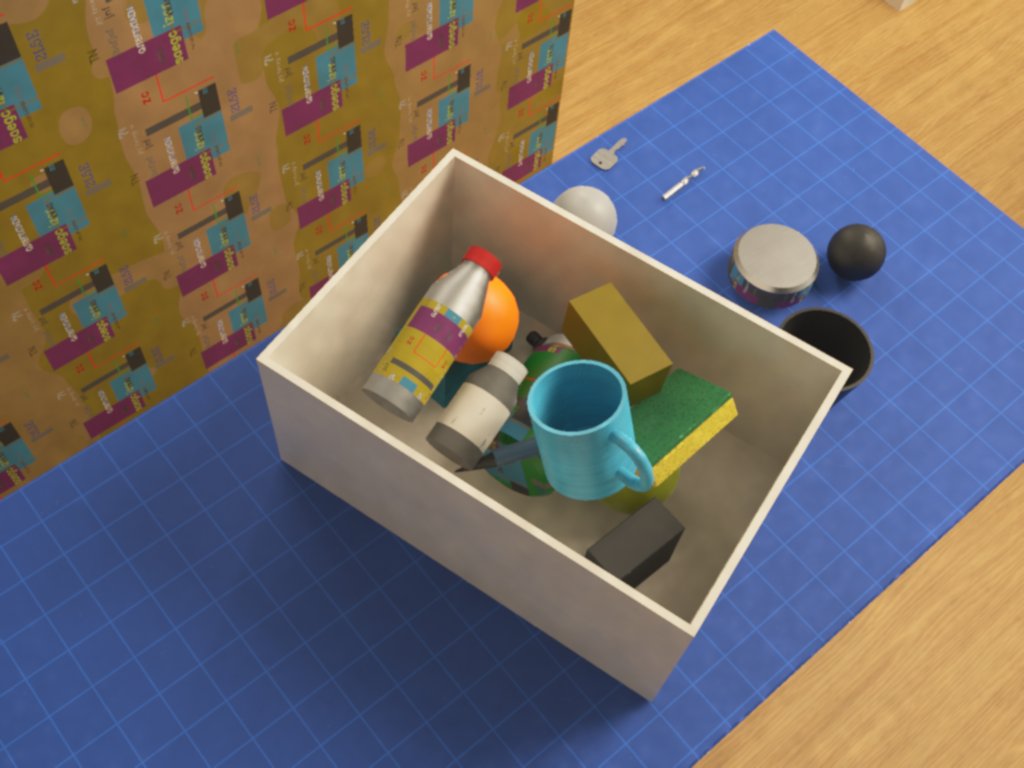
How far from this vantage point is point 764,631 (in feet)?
3.144

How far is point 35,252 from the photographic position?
126.9cm

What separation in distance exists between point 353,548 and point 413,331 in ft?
0.697

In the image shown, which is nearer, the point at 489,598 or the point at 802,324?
the point at 489,598

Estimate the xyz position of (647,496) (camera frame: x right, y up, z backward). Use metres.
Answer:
(0.112, -0.093, -0.945)

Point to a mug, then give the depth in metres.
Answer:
[593,450], 0.825 metres

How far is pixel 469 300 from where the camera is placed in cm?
88.5

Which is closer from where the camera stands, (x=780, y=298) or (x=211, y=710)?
(x=211, y=710)

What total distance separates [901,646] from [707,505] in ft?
3.231

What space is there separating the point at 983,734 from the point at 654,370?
3.945ft

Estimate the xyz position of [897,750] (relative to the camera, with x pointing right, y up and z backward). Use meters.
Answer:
(0.589, -0.560, -1.744)

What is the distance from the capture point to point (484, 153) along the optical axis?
175.2cm

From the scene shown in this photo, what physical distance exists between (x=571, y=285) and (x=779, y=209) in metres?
0.298

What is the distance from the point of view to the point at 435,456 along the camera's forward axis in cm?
101.7

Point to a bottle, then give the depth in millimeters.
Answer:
[433,336], 874 millimeters

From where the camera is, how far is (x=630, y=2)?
2.540 metres

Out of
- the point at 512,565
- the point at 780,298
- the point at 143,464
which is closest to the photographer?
the point at 512,565

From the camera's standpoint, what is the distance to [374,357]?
3.484 ft

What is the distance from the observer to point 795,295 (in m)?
1.105
